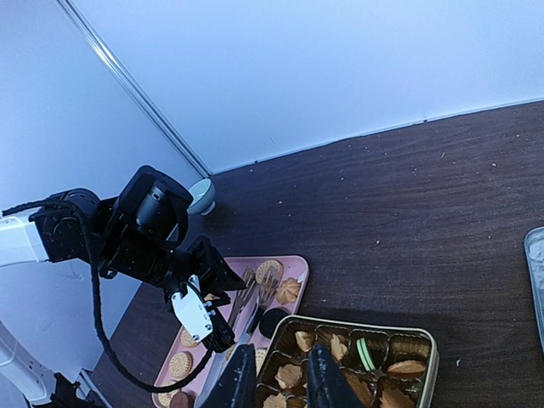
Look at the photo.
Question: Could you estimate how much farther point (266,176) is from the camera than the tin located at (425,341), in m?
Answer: 0.491

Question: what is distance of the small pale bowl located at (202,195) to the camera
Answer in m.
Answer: 0.759

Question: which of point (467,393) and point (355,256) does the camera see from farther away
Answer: point (355,256)

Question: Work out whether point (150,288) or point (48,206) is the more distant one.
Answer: point (150,288)

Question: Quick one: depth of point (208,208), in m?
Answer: 0.734

